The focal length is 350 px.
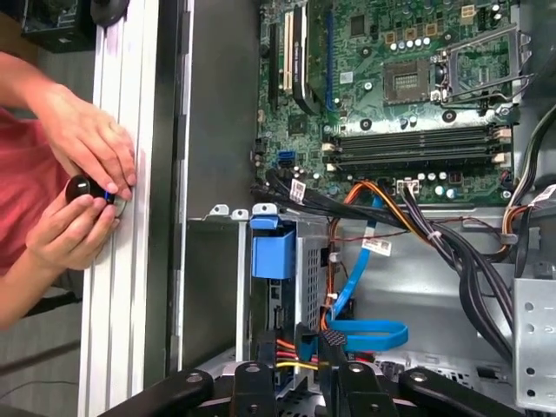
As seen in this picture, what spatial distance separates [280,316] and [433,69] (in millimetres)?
267

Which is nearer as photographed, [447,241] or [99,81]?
[447,241]

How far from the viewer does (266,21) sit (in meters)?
0.394

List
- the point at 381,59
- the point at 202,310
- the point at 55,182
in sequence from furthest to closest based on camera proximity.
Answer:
the point at 55,182
the point at 381,59
the point at 202,310

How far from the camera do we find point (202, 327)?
286 millimetres

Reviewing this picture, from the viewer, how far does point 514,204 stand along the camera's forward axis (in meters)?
0.279

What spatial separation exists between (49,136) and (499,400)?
574 millimetres

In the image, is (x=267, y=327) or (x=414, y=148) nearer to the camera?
(x=267, y=327)

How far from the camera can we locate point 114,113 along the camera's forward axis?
50.8 centimetres

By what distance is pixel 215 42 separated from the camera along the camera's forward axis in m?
0.287

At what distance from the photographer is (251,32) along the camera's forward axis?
375 mm

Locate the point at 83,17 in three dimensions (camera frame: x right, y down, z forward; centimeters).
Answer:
(-94.4, -95.6, 167.4)

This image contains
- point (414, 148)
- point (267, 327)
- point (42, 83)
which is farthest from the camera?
point (42, 83)

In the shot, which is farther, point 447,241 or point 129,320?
point 129,320

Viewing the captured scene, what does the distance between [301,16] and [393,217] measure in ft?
0.629

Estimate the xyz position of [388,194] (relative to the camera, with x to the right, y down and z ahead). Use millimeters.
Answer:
(93, -15, 285)

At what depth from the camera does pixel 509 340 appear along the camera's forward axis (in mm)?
204

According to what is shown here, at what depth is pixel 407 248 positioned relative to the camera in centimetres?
33.7

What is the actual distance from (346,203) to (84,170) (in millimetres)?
358

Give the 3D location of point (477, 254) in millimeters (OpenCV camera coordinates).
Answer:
(143, 30, 243)

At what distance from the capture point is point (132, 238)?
47.8cm

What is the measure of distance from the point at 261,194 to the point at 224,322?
12.5 centimetres

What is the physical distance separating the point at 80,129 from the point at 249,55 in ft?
0.845
